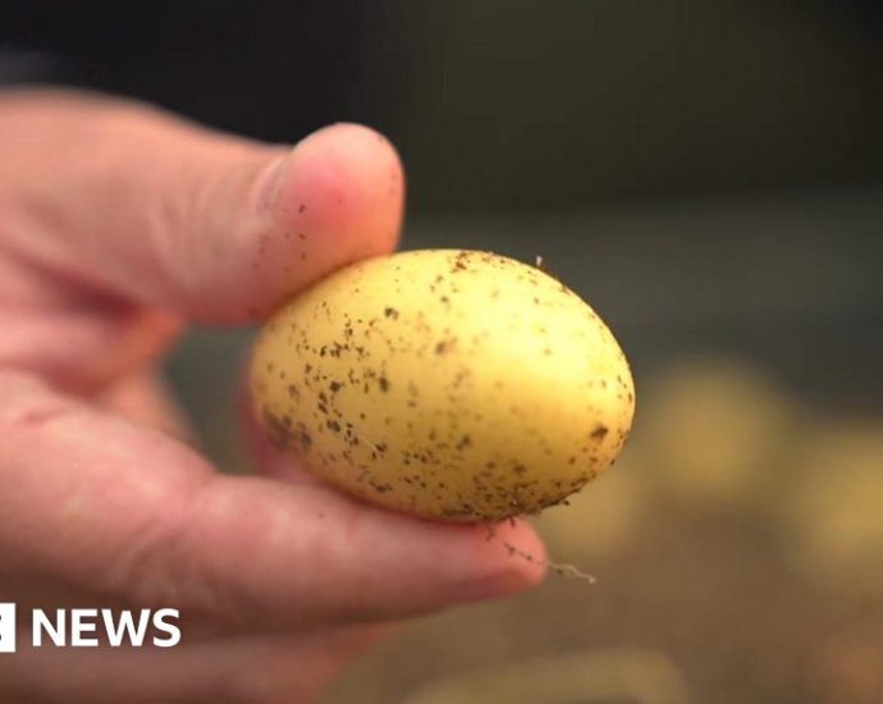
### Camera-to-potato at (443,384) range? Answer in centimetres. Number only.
22.0

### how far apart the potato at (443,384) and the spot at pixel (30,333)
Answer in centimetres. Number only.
10.9

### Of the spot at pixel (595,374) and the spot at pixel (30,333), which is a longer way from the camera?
spot at pixel (30,333)

